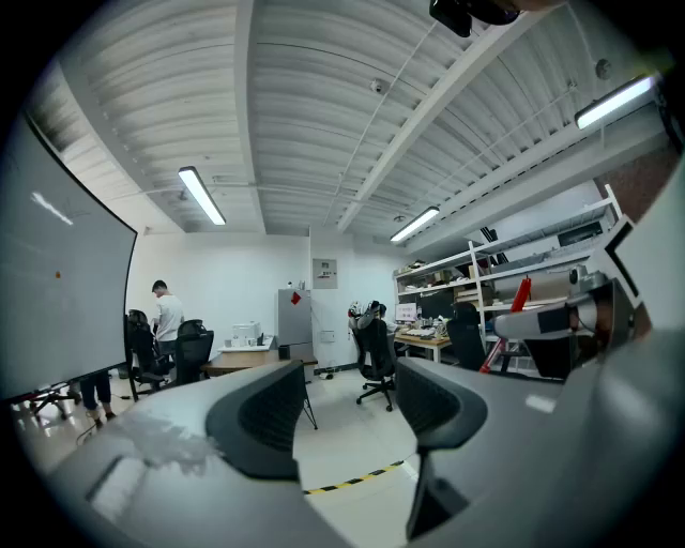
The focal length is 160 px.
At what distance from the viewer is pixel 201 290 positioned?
2284 mm

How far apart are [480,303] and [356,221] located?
2492mm

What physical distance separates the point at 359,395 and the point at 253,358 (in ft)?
4.538

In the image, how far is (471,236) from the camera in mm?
3012

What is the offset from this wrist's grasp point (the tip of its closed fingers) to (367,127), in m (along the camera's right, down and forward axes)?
(0.196, -1.485, 1.106)

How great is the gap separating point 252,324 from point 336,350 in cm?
152.6

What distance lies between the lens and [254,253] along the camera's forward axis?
274.3 centimetres

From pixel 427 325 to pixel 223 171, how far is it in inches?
137.66

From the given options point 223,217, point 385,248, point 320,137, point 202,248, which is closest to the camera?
point 320,137

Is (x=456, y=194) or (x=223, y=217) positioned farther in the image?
(x=456, y=194)

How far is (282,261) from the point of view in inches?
114.06

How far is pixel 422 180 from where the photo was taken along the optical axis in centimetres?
195.9

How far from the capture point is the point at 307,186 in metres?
2.056

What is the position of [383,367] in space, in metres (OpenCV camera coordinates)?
(0.392, 0.957, 1.542)

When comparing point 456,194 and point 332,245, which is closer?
point 456,194

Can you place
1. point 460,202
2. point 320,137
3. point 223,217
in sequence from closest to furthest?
point 320,137 → point 223,217 → point 460,202

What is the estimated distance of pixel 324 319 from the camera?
9.105 ft

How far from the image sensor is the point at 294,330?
7.341 feet

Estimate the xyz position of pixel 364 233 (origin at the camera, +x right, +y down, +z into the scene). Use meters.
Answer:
(0.417, -0.992, 3.632)

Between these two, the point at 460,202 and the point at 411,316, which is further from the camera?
the point at 411,316

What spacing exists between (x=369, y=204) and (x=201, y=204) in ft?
7.236

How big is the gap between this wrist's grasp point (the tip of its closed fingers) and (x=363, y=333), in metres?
1.669

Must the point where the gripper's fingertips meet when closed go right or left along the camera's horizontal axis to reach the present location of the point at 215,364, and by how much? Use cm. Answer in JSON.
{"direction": "left", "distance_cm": 111.8}

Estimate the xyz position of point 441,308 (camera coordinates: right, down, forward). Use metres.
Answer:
(1.386, 0.468, 2.134)

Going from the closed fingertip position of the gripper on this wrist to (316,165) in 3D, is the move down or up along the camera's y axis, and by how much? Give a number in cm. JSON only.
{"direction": "up", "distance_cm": 139.7}

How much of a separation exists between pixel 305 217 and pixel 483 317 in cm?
322.0

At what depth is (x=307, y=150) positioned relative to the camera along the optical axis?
147.0cm
